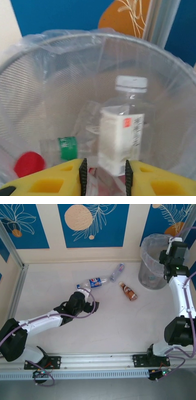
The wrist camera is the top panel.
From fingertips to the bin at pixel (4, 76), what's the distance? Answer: 7.7 in
